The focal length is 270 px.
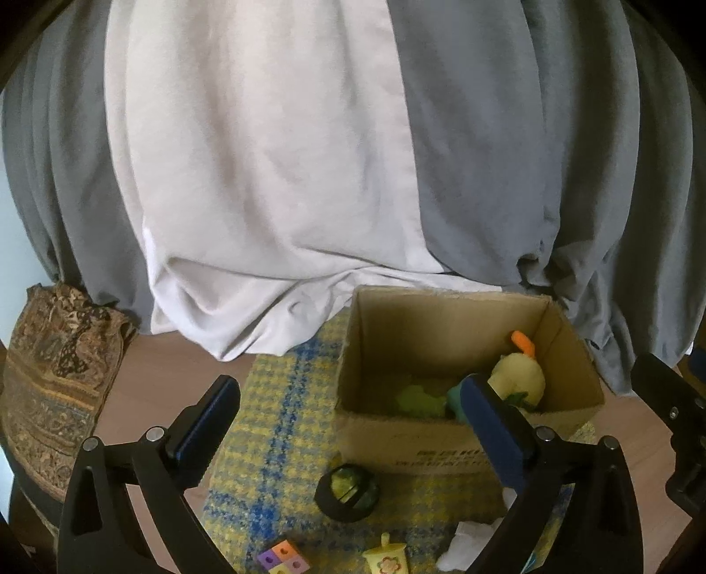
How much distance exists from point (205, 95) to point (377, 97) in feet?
0.716

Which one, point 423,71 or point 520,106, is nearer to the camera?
point 520,106

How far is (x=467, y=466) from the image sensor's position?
22.2cm

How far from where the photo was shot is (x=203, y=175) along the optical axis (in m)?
0.243

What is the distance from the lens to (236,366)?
402 millimetres

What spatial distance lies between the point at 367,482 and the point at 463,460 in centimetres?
9.4

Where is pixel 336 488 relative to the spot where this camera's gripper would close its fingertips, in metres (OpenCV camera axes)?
(-0.013, 0.139, 0.077)

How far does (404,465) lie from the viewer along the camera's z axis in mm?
228

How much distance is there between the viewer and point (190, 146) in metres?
0.218

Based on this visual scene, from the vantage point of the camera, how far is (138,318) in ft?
1.634

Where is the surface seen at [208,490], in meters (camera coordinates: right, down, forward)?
(-0.173, 0.232, 0.238)

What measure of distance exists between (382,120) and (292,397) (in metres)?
0.402

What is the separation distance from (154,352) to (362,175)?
0.489 meters

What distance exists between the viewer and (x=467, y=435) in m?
0.169

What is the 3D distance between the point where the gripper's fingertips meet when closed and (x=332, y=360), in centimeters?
28.2

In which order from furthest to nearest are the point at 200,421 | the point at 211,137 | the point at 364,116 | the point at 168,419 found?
the point at 168,419 → the point at 364,116 → the point at 211,137 → the point at 200,421

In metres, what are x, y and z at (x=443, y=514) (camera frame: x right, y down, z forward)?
(0.101, 0.233, 0.215)

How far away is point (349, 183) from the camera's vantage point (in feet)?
1.010

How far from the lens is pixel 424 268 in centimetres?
45.4

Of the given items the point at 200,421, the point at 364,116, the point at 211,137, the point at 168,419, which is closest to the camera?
the point at 200,421

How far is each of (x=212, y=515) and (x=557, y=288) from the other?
627 mm

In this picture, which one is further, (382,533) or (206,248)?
(206,248)

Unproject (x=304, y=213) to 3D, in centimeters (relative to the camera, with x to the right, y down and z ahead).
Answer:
(-6.0, -11.3, 34.3)

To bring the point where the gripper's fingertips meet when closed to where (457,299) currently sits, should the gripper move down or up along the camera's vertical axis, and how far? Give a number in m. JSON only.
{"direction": "up", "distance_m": 0.035}

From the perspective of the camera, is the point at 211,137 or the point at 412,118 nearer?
the point at 211,137

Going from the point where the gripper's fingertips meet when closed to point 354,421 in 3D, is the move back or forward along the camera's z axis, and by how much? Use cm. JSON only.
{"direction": "forward", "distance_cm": 4.3}

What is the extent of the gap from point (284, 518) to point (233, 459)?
0.332ft
